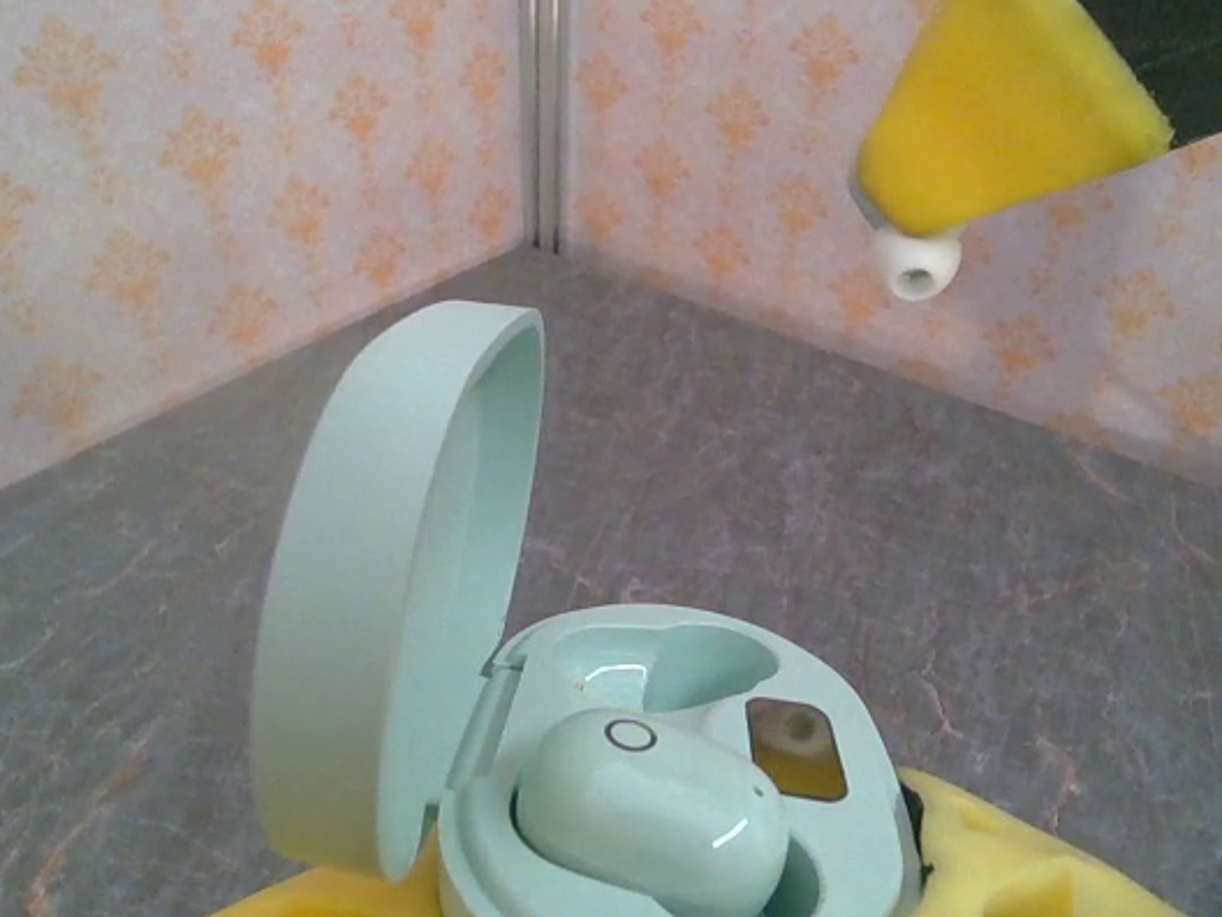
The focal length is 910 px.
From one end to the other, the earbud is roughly 2.2 centimeters.
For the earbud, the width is 1.4 centimeters.
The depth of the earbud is 7.1 centimeters.
